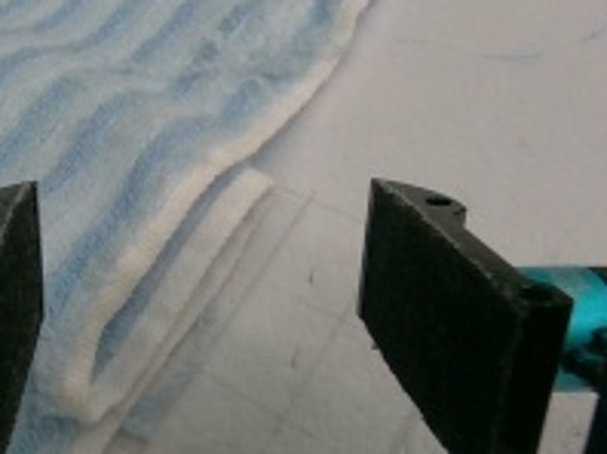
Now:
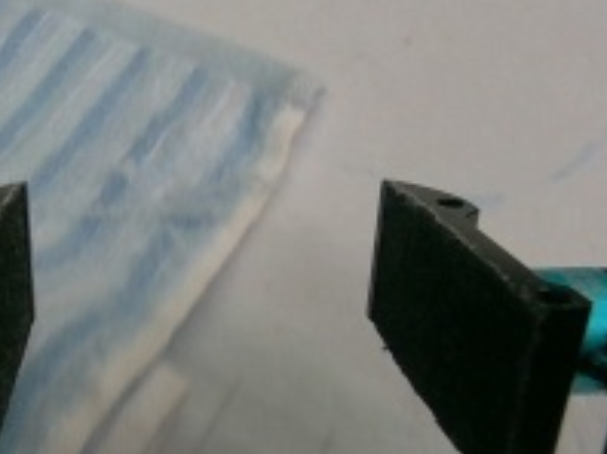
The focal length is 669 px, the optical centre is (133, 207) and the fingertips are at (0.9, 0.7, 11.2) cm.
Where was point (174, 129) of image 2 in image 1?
[254, 14]
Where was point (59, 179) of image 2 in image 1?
[157, 55]
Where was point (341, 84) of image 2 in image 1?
out of view
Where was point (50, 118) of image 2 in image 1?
[145, 13]
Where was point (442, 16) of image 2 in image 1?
out of view
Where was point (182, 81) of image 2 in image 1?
out of view
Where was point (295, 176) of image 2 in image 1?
[360, 45]
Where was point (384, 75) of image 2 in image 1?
out of view
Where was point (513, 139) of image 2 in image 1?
[549, 12]
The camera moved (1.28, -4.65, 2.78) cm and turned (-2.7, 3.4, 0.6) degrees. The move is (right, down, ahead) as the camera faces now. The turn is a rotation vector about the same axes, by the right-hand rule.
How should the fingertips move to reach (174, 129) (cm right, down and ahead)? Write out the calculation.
Same point in image 1: (254, 14)
Lens distortion: small
Corrected for the turn = (254, 14) rotated by (2.7, -3.4, -0.6) degrees = (213, -20)
Shift in y = -20 - 129 = -149 px
Pixels from centre = -20 - 207 = -227 px
Depth = (focal length * move down - pixels from centre * move ahead) / shift = (669 * (-4.65) - (-227) * 2.78) / (-149) = (-3110.85 - (-631.06)) / (-149) = -2479.79 / (-149) = 16.6 cm
Right of the camera = (x - centre x) * depth / focal length = (174 - 133) * 16.6 / 669 = 1.0 cm
Down from the camera = (y - centre y) * depth / focal length = (129 - 207) * 16.6 / 669 = -1.9 cm
From the fingertips = (right, down, depth) - fingertips = (1.0, -1.9, 16.6) - (0.9, 0.7, 11.2) = (0.1, -2.6, 5.4) cm
Between the fingers? no
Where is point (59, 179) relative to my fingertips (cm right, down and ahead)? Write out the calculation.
Same point in image 1: (157, 55)
Lens distortion: small
Corrected for the turn = (157, 55) rotated by (2.7, -3.4, -0.6) degrees = (116, 21)
Shift in y = 21 - 179 = -158 px
Pixels from centre = 21 - 207 = -186 px
Depth = (focal length * move down - pixels from centre * move ahead) / shift = (669 * (-4.65) - (-186) * 2.78) / (-158) = (-3110.85 - (-517.08)) / (-158) = -2593.77 / (-158) = 16.4 cm
Right of the camera = (x - centre x) * depth / focal length = (59 - 133) * 16.4 / 669 = -1.8 cm
Down from the camera = (y - centre y) * depth / focal length = (179 - 207) * 16.4 / 669 = -0.7 cm
From the fingertips = (right, down, depth) - fingertips = (-1.8, -0.7, 16.4) - (0.9, 0.7, 11.2) = (-2.7, -1.4, 5.2) cm
Between the fingers? no
